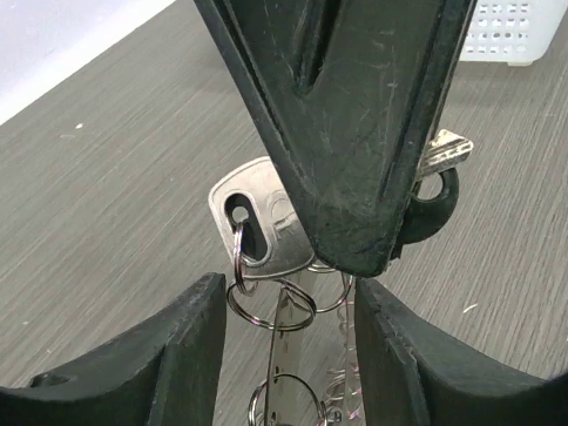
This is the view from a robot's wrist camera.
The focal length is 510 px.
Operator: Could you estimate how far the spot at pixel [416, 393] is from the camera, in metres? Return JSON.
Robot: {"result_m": 0.07}
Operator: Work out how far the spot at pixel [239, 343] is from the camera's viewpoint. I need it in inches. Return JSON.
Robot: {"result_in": 12}
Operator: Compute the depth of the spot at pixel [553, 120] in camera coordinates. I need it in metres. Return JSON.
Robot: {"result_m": 0.38}
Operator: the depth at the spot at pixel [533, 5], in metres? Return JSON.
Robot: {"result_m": 0.38}
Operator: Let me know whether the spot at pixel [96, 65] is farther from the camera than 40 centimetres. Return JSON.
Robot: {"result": true}
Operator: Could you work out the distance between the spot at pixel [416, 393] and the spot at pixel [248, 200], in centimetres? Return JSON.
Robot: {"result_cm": 5}
